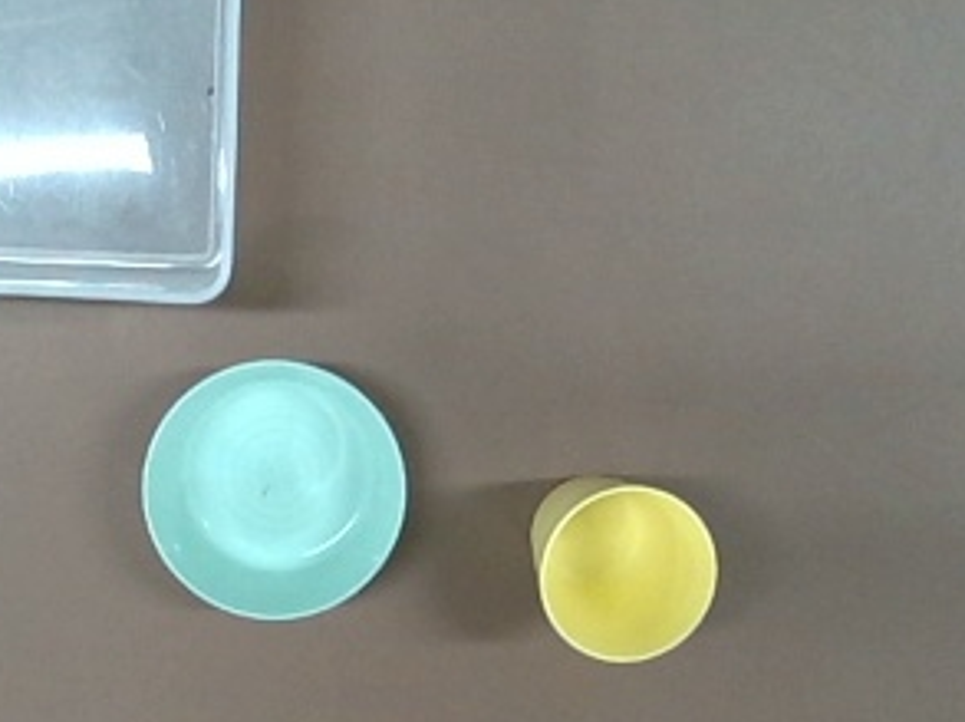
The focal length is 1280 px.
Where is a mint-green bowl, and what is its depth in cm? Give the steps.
Position in the image: (271, 463)
Edge pixels: (143, 489), (403, 489)
Size in the image = 403 - 143 = 260 px
Actual size ≈ 12.3 cm
Depth = focal length * actual size / size in the image = 1280 * 12.3 / 260 = 60.6 cm
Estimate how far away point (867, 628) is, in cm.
63.9
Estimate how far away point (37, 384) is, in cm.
61.6
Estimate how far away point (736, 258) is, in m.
0.61
